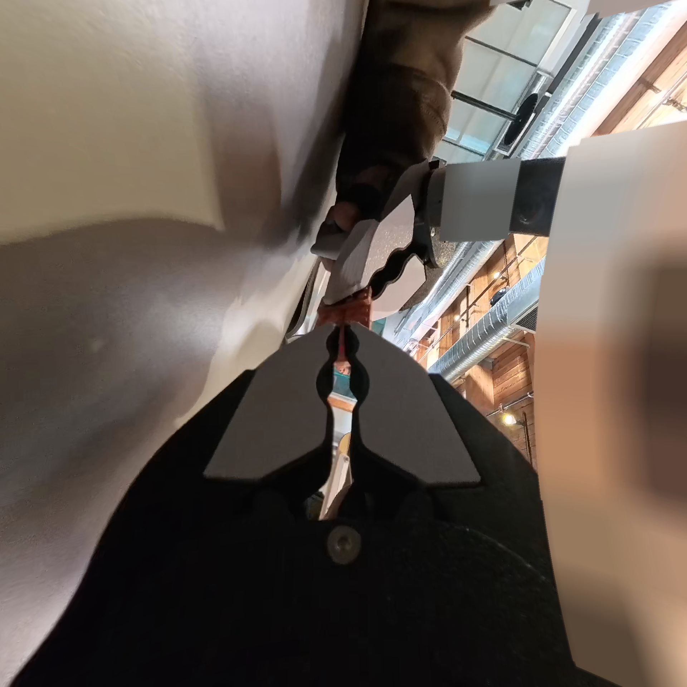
true distance the small warm lamp at column 507, row 419 to pixel column 394, row 553: 400.5 centimeters
the small warm lamp at column 507, row 419 range from camera: 343.7 centimeters
measured depth of pixel column 181, row 303: 9.9 centimeters
farther object (pixel column 51, row 574 | pixel column 394, row 553): Pixel column 51, row 574
